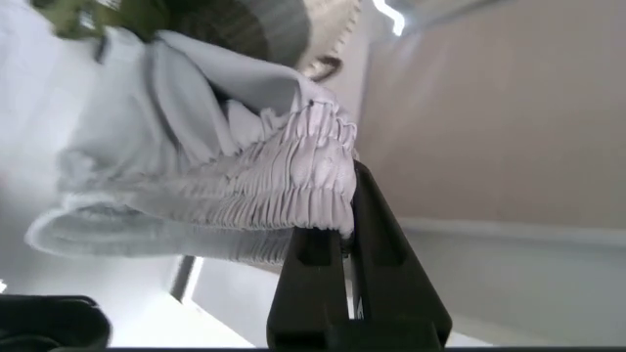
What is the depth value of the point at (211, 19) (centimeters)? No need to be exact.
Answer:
83 centimeters
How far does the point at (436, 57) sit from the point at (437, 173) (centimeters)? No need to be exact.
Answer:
47 centimeters
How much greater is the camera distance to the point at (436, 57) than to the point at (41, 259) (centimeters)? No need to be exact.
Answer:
53 centimeters
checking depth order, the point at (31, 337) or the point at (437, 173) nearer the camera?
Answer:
the point at (31, 337)
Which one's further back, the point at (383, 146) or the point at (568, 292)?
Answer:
the point at (383, 146)
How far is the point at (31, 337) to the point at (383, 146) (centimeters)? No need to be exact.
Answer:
113 centimeters
